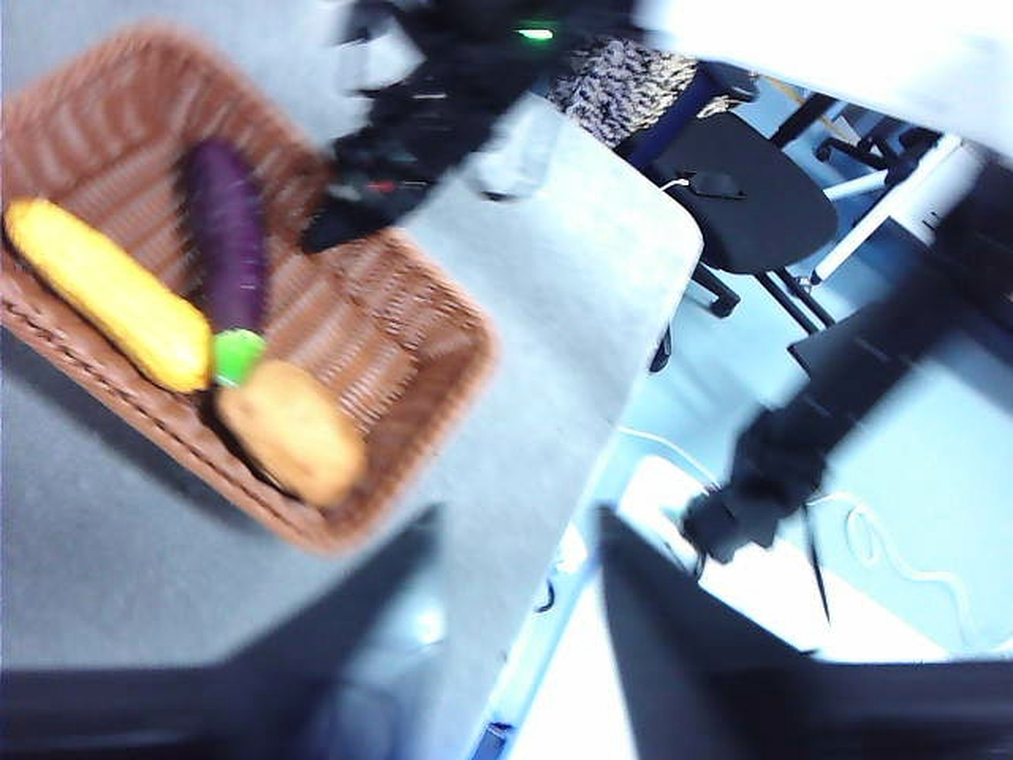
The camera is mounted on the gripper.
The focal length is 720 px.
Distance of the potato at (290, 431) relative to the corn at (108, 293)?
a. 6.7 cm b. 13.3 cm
b
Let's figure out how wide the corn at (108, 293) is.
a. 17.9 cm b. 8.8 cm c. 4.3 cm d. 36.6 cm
c
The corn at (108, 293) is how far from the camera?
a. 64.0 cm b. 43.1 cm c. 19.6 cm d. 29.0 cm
b
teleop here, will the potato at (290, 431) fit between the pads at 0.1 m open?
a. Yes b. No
a
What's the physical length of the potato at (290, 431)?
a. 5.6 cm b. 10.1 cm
b
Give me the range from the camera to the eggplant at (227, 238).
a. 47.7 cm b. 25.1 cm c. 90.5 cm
a
